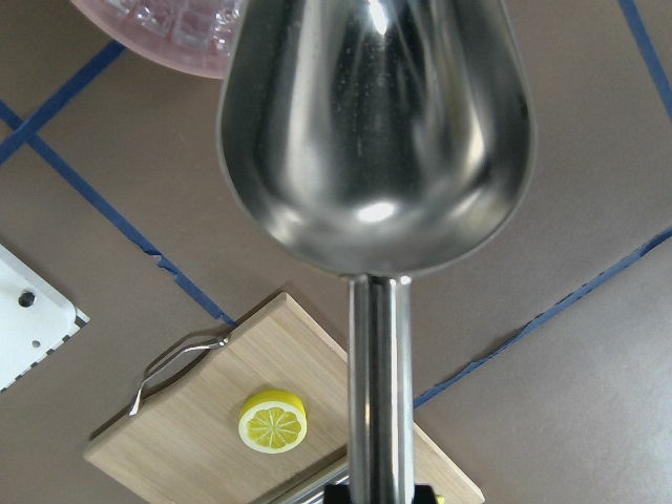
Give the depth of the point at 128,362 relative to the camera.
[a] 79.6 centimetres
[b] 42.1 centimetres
[b]
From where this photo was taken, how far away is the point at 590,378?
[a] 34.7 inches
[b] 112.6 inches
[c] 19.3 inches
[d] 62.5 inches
[c]
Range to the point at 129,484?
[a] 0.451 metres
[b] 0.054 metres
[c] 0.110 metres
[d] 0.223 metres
[a]
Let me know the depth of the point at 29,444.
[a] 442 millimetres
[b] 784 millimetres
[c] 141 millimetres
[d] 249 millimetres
[a]
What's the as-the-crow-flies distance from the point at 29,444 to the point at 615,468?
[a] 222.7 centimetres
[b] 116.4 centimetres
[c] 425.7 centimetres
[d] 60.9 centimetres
[d]
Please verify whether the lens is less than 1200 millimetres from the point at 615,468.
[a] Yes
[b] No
[a]
